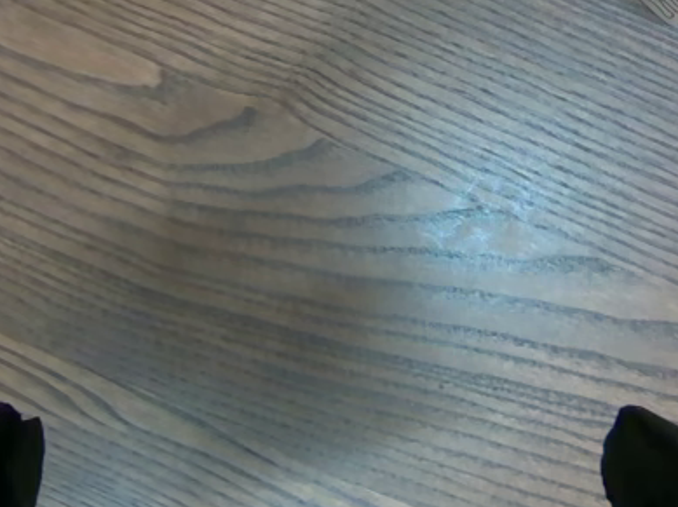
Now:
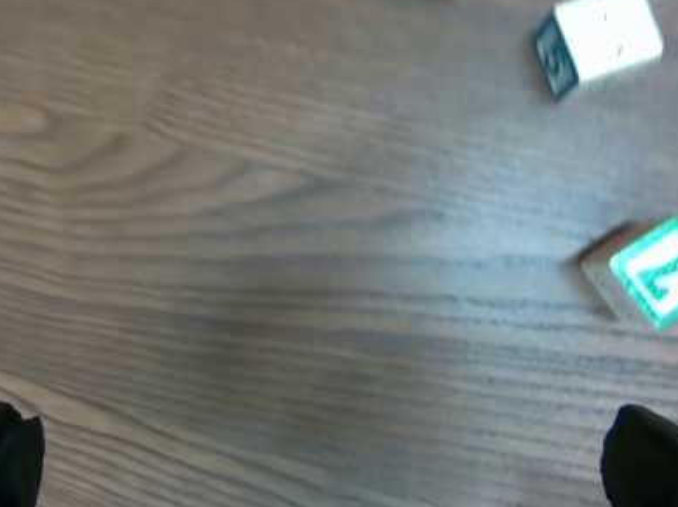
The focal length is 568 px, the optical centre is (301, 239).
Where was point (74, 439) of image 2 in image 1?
[152, 449]
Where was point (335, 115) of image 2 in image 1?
[511, 133]
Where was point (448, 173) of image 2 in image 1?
[625, 221]
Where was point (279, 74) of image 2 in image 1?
[454, 71]
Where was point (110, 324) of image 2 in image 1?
[211, 329]
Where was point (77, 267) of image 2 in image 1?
[178, 258]
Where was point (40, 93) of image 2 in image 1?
[154, 39]
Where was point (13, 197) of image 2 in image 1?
[106, 162]
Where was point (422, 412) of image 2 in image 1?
[547, 469]
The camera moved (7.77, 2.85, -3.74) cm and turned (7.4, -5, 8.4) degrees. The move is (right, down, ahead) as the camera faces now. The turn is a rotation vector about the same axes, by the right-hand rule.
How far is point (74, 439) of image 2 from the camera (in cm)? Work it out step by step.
In image 1: (152, 449)
Lens distortion: small
Corrected for the turn = (152, 449) rotated by (-7.4, 5, -8.4) degrees = (235, 550)
Disparity in x = 235 - 74 = 161 px
Pixels from centre = 235 - 301 = -66 px
Depth = (focal length × move right - pixels from centre × move ahead) / disparity = (568 × 7.77 - (-66) × (-3.74)) / 161 = (4413.36 - 246.84) / 161 = 4166.52 / 161 = 25.9 cm
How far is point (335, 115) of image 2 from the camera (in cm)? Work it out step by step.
In image 1: (511, 133)
Lens distortion: small
Corrected for the turn = (511, 133) rotated by (-7.4, 5, -8.4) degrees = (552, 171)
Disparity in x = 552 - 335 = 217 px
Pixels from centre = 552 - 301 = 251 px
Depth = (focal length × move right - pixels from centre × move ahead) / disparity = (568 × 7.77 - 251 × (-3.74)) / 217 = (4413.36 - (-938.74)) / 217 = 5352.1 / 217 = 24.7 cm
